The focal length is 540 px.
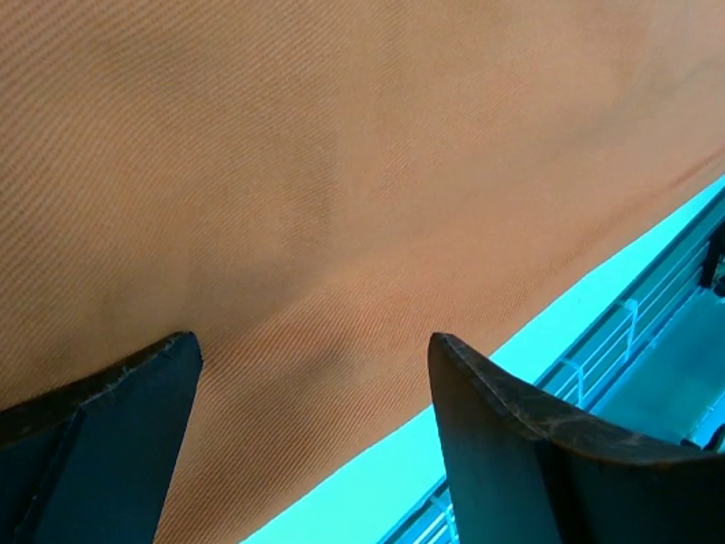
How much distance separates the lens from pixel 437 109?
16.4 cm

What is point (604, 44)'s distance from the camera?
0.699 feet

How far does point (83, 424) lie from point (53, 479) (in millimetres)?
11

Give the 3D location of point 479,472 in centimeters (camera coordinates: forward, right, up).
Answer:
(10.3, 2.2, -3.8)

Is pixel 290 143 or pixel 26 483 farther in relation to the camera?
pixel 290 143

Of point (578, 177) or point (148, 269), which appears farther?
point (578, 177)

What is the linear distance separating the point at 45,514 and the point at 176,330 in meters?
0.06

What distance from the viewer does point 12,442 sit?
0.228ft

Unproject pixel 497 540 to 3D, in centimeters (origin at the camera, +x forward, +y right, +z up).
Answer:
(9.2, 2.3, -4.6)

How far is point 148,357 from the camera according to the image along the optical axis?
0.12 metres

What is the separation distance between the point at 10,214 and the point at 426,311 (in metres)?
0.14

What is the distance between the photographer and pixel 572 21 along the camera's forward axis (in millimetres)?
194

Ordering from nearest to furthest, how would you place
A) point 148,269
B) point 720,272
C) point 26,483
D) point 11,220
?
point 26,483 → point 11,220 → point 148,269 → point 720,272

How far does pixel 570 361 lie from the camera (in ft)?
1.24

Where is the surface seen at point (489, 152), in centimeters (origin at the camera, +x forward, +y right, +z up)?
(18.9, 4.3, 4.1)

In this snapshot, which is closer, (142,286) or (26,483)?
(26,483)

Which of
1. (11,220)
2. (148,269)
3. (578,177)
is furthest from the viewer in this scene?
(578,177)

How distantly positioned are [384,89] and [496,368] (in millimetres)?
80

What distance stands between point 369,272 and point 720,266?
47.1 centimetres

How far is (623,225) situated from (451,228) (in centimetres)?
15.0

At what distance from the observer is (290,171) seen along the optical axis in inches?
5.35

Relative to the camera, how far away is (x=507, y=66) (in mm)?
178

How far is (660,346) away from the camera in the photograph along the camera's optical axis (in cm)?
50.9
